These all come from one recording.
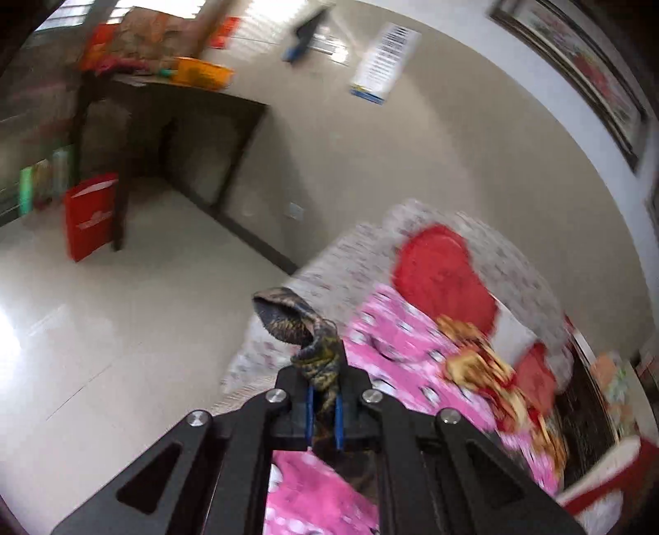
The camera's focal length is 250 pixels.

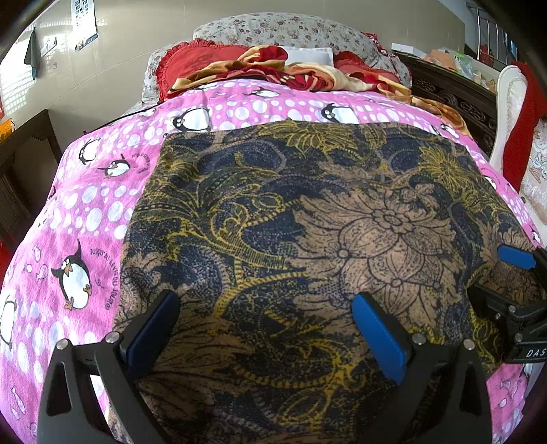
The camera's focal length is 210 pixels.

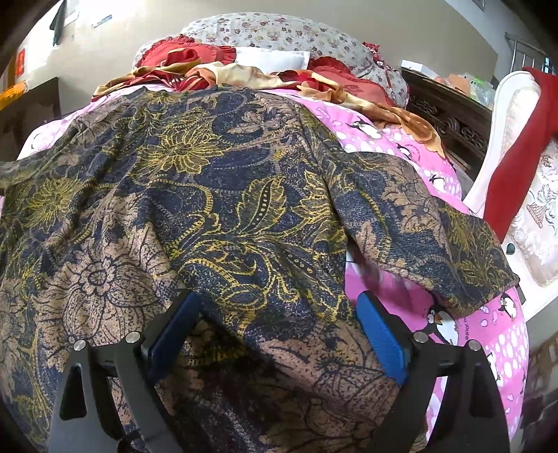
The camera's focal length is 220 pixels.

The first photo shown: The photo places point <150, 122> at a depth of 70.3 cm.
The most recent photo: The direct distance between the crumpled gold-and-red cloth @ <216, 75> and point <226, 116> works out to 17.5 cm.
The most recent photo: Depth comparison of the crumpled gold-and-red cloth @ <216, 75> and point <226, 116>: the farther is the crumpled gold-and-red cloth @ <216, 75>.
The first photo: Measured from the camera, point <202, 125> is 131.5 cm away.
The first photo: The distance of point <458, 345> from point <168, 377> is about 91.2 cm.
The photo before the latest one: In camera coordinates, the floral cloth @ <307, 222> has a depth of 13.5 cm.
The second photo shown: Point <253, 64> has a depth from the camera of 29.9 cm.
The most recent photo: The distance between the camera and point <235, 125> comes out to 20.0 cm.
